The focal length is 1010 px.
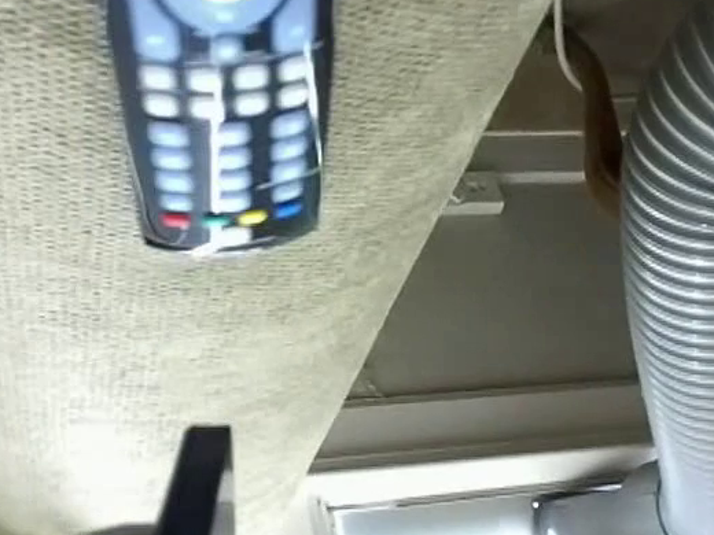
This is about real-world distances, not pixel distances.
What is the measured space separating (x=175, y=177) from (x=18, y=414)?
0.641ft

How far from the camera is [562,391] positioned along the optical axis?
4.106 feet

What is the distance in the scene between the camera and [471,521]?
112.3cm

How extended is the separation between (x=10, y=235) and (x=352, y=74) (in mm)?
117

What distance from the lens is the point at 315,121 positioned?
252 mm

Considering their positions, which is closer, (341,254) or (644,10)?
(341,254)

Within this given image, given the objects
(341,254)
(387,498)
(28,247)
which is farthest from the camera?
(387,498)

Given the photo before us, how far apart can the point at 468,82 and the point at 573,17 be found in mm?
1402

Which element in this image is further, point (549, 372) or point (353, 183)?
point (549, 372)

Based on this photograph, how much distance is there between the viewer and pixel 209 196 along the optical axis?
0.862 ft

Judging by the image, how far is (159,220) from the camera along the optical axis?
272mm

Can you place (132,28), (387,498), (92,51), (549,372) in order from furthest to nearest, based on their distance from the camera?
(549,372), (387,498), (92,51), (132,28)

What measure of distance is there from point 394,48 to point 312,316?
0.448ft

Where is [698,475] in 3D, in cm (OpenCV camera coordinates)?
(28.7, 17.6, 85.3)

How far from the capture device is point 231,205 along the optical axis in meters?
0.267

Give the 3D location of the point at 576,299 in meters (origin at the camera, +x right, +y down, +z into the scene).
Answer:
(0.319, 0.049, 1.487)

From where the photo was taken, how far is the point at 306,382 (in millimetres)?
433

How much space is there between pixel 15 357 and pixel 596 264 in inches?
52.57

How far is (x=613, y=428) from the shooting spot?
4.088 feet

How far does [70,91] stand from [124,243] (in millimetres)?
65

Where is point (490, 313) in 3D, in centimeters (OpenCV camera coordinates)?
(18.8, 6.6, 143.4)

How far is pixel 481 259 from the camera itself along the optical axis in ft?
5.168

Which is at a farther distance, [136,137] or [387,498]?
[387,498]
